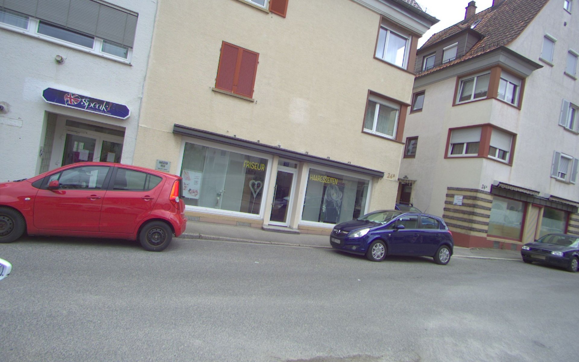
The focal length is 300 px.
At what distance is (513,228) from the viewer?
53.8 ft

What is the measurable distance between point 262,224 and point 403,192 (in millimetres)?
12686

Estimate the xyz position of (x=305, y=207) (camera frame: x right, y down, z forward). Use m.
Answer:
(0.57, 0.70, 11.51)

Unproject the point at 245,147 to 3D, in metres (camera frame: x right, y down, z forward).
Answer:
(-1.50, -1.31, 9.82)

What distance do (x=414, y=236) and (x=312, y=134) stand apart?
494cm

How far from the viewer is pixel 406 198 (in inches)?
767

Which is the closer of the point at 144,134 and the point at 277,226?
the point at 144,134

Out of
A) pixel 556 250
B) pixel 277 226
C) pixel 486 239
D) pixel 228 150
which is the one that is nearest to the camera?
pixel 228 150

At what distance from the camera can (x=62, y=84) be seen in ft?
26.3

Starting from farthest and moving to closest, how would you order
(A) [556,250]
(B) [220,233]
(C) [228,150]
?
(A) [556,250]
(C) [228,150]
(B) [220,233]

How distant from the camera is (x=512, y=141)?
51.6 feet

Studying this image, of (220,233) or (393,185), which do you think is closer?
(220,233)

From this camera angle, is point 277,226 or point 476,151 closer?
point 277,226

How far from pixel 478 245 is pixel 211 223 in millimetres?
13261

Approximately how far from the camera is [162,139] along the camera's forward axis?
904 centimetres

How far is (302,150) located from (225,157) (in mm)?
2784

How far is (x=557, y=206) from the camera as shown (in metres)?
17.4

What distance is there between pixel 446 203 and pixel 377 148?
6.92 metres

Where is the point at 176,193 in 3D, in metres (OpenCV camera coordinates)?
(-2.34, 0.08, 6.11)

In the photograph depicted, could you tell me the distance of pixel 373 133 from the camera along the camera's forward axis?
1230 cm

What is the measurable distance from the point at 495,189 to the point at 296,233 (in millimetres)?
11221

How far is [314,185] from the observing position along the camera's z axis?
11653 mm

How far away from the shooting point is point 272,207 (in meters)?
11.0
